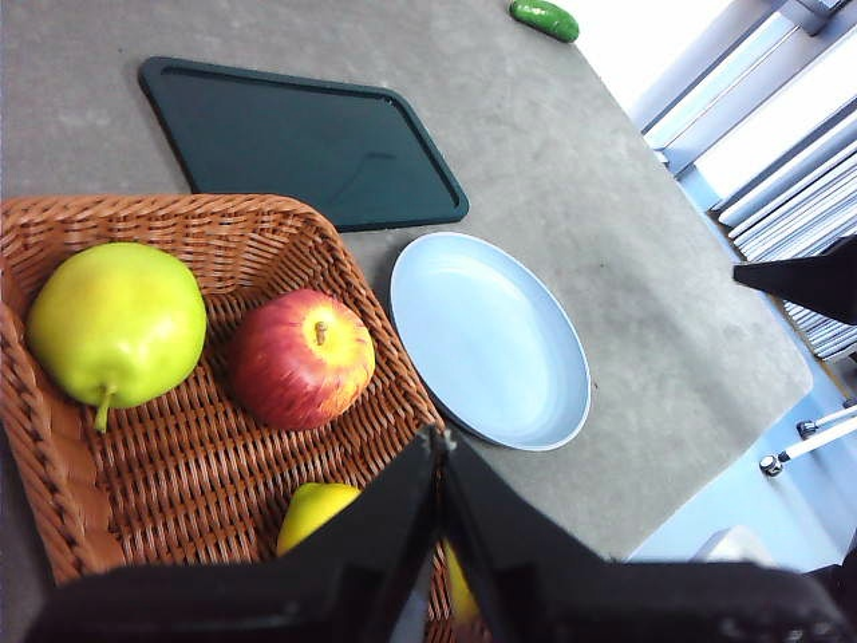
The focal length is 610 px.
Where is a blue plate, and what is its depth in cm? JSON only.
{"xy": [496, 348], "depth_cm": 51.3}
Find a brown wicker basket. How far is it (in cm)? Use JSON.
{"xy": [185, 482], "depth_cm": 30.2}
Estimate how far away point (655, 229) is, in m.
0.850
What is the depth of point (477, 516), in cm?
9.0
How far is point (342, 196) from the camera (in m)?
0.502
